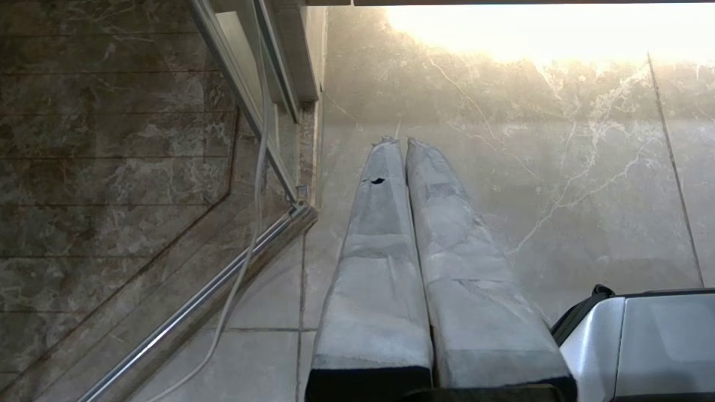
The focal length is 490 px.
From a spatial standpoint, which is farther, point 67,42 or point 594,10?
point 67,42

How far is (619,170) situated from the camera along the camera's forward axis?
0.763 m

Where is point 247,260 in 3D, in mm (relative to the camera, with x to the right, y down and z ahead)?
(-156, 84, 694)

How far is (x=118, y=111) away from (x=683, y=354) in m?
0.832

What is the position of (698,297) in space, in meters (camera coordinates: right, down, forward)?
(0.316, 0.090, 0.456)

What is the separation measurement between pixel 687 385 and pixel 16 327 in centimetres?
81.6

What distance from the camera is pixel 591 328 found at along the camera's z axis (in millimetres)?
470

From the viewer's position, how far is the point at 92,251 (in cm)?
72.0

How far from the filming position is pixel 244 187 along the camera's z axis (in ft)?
2.490

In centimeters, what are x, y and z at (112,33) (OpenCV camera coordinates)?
(-43.5, -29.7, 85.0)

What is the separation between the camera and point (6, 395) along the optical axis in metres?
0.666

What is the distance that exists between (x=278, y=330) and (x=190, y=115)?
1.235 feet

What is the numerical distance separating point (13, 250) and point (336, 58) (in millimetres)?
583

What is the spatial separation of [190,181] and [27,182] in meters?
0.253

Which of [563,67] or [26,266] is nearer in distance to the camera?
[26,266]

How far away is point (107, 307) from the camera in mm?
695

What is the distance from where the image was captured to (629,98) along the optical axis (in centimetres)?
79.8

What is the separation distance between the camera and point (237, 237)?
727mm

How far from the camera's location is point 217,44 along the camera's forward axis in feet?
1.129

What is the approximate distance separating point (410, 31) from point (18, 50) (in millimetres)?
688

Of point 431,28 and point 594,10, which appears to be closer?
point 594,10
